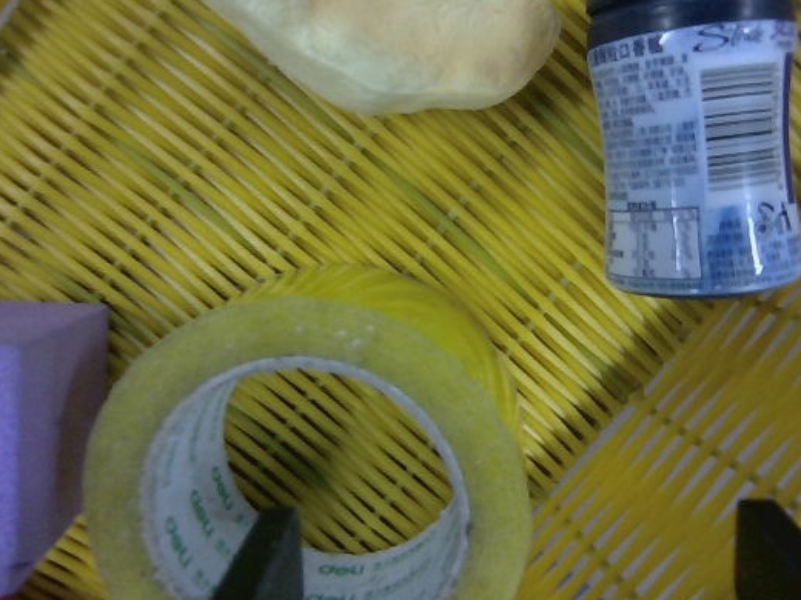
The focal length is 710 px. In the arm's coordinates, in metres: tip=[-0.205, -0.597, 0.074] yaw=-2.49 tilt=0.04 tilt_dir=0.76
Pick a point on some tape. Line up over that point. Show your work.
Tape: pixel (168, 511)
Spot straight below the gripper: (513, 504)
Gap right in the picture ≈ -0.089 m
Gap up in the picture ≈ -0.008 m
Picture right, in the arm's axes = (cos(yaw), sin(yaw)) = (cos(-2.49), sin(-2.49)) = (-0.795, -0.606)
Picture up, in the arm's axes = (-sin(yaw), cos(yaw)) = (0.606, -0.795)
Move = gap right · picture right + gap up · picture up = -0.089 · (-0.795, -0.606) + (-0.008) · (0.606, -0.795) = (0.066, 0.060) m
Target = tip + move = (-0.205, -0.597) + (0.066, 0.060) = (-0.139, -0.537) m
Distance to move = √(0.066² + 0.060²) = 0.089 m
Already lined up (within 0.02 m)? 0.089 ≥ 0.02, so no
